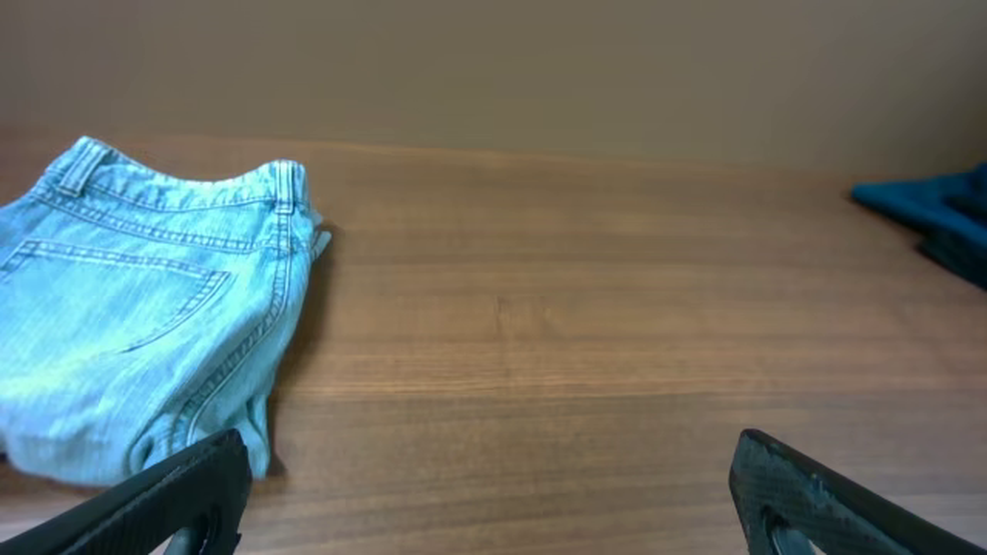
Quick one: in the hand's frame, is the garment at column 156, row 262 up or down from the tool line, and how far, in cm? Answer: It's 6.5 centimetres down in the gripper's frame.
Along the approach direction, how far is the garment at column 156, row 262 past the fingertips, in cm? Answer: Something like 23.3 centimetres.
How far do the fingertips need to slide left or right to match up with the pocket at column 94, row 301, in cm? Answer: 24.3 centimetres left, roughly.
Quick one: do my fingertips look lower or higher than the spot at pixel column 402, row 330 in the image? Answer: In the image, the fingertips appear lower than the spot at pixel column 402, row 330.
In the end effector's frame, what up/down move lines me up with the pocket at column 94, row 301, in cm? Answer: Shift 7.3 centimetres down.
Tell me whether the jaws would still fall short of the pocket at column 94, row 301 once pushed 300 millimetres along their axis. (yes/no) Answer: No
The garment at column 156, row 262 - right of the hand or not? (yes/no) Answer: No
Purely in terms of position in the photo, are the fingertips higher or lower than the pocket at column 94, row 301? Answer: The fingertips are lower in the photo.
